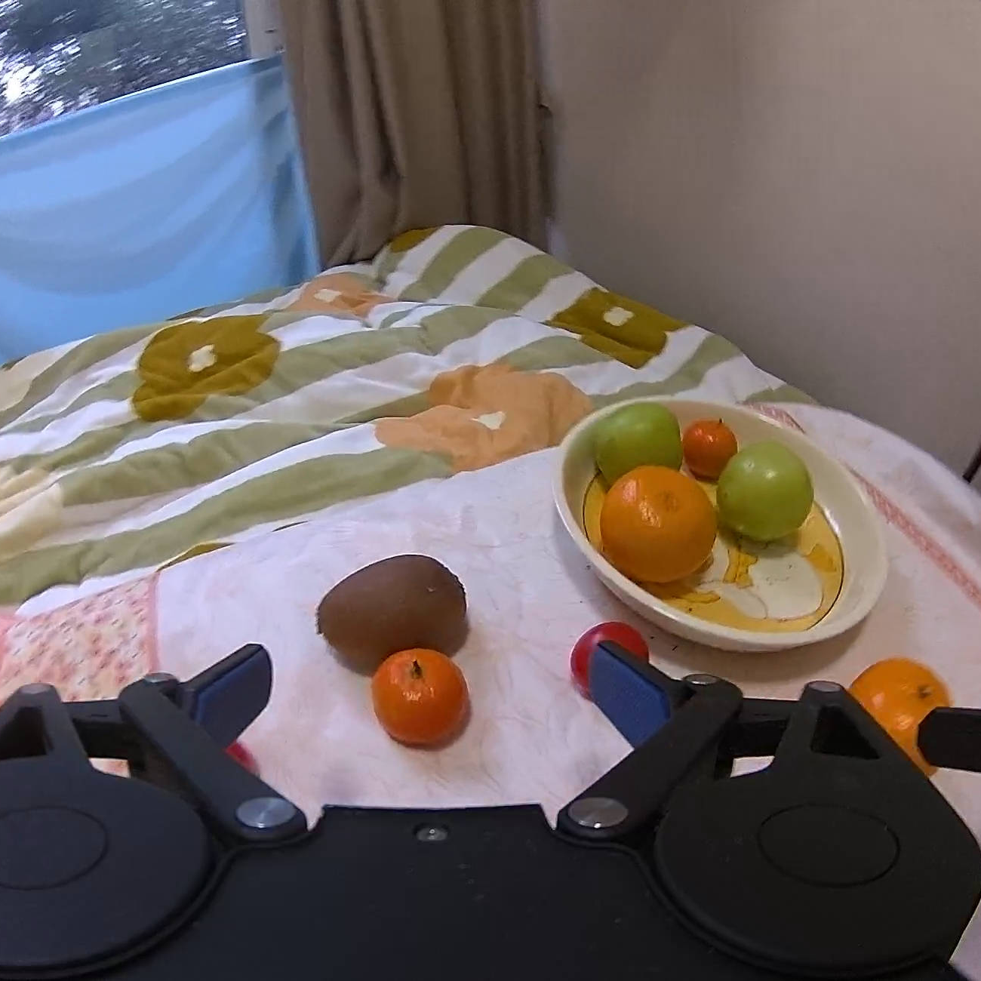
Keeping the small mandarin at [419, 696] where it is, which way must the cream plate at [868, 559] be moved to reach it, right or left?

left

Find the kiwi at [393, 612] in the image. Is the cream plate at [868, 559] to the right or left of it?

right

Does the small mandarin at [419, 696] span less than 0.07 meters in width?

yes

